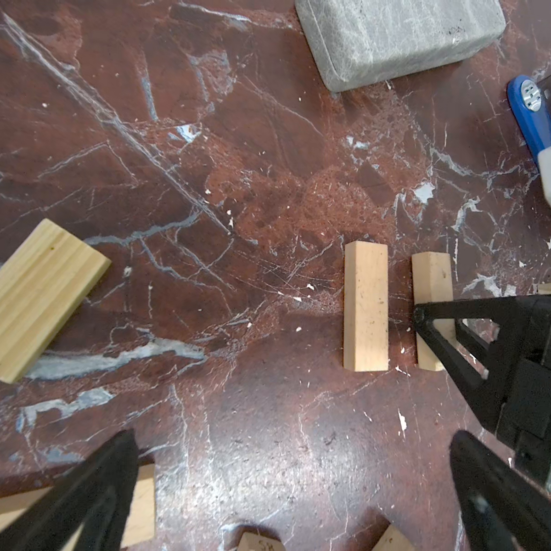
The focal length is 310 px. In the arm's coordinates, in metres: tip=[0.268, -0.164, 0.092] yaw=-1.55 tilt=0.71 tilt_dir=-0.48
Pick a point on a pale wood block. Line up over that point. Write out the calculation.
Pale wood block: pixel (0, 334)
Going straight down, the gripper lands at: (234, 394)
Error right in the image ~ -0.100 m
Error up in the image ~ 0.033 m
Image right, in the arm's axes = (cos(yaw), sin(yaw)) = (cos(-1.55), sin(-1.55)) = (0.021, -1.000)
Image up, in the arm's axes = (-sin(yaw), cos(yaw)) = (1.000, 0.021)
Move = error right * image right + error up * image up = -0.100 * (0.021, -1.000) + 0.033 * (1.000, 0.021) = (0.031, 0.101) m
New position = tip + move = (0.268, -0.164) + (0.031, 0.101) = (0.299, -0.063) m
Length of the move = sqrt(0.031**2 + 0.101**2) = 0.106 m
Lined up to begin with (within 0.02 m)? 0.106 >= 0.02, so no
